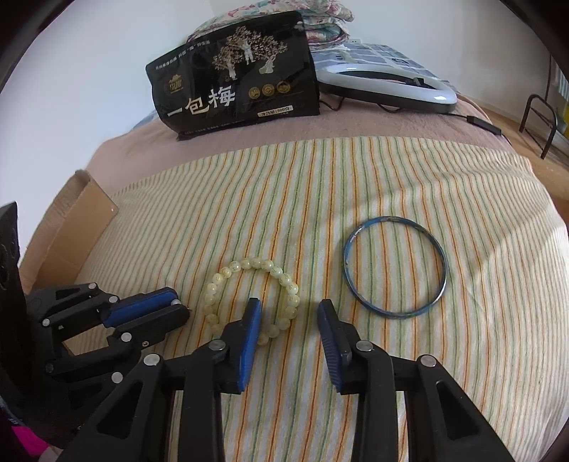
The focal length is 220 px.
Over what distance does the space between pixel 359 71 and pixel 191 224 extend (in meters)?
0.443

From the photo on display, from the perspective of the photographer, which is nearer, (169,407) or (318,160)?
(169,407)

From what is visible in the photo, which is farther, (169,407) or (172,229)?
(172,229)

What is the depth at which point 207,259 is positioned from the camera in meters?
0.154

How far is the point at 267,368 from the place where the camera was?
0.108 metres

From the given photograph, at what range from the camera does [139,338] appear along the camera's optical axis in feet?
0.332

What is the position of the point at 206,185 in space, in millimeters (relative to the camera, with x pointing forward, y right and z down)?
(202, -80, -61)

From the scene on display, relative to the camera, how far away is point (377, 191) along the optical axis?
6.05 inches

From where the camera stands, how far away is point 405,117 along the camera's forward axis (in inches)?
8.57

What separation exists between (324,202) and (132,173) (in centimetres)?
31.6

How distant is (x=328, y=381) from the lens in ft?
0.323

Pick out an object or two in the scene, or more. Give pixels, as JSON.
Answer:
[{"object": "blue bangle", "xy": [394, 267]}, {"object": "bead bracelet", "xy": [249, 295]}]

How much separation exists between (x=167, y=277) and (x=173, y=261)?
0.045 feet

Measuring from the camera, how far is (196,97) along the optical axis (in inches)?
9.23

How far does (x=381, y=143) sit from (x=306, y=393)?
0.218 m

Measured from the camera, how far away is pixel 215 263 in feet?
0.496

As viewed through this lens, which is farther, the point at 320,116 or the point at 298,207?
the point at 320,116

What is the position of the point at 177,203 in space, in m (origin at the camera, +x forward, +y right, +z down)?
(0.199, -0.110, -0.044)
